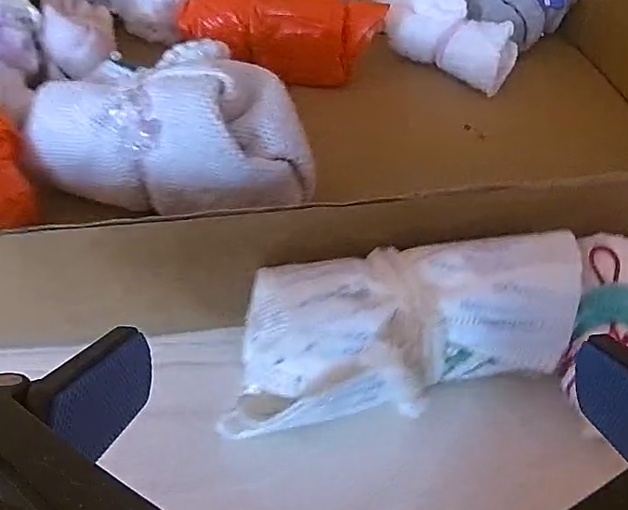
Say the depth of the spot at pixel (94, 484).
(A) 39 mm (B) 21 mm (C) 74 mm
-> (C)
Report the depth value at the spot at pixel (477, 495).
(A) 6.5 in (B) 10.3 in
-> (A)
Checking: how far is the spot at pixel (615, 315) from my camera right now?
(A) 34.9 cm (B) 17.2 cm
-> (B)
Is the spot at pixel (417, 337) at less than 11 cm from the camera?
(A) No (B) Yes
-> (A)
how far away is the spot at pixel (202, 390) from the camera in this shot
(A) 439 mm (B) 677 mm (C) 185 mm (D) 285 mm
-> (C)
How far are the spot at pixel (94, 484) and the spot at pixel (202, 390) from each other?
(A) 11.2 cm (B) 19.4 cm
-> (A)
